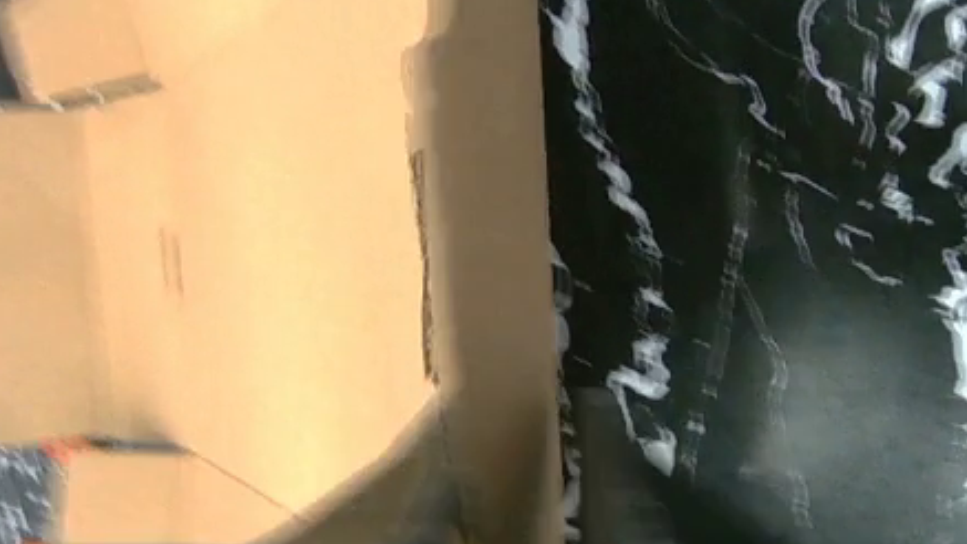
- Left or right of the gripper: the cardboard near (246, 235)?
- Left
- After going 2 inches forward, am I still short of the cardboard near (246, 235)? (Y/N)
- Y
